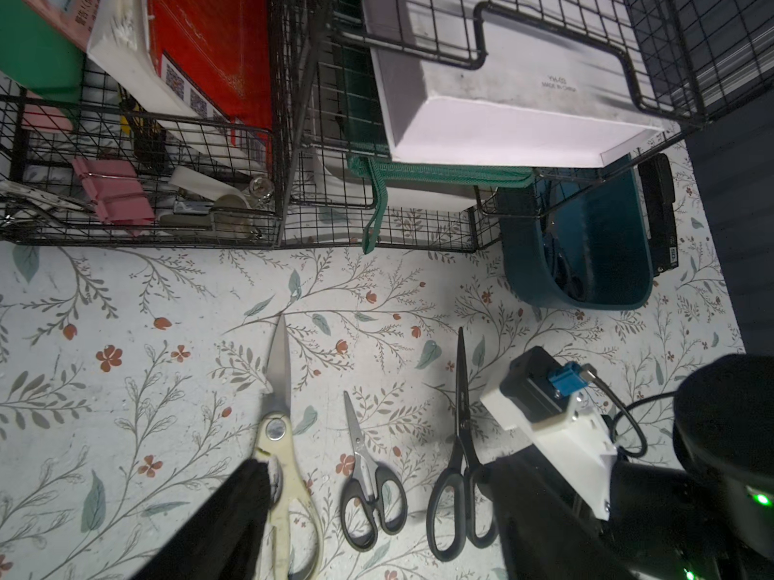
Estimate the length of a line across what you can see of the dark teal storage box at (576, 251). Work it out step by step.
Physical size ~ 17.4 cm
Opposite edges: (504, 266), (646, 237)
Size in pixels = sqrt((646 - 504)**2 + (266 - 237)**2) = 145 px
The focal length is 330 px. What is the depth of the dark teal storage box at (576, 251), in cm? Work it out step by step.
Depth = focal length * physical size / size in pixels = 330 * 17.4 / 145 = 39.6 cm
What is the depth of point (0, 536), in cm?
20.2
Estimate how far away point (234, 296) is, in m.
0.275
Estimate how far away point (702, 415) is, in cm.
14.1
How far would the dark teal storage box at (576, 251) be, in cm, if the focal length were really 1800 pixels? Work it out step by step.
Depth = focal length * physical size / size in pixels = 1800 * 17.4 / 145 = 216.0 cm
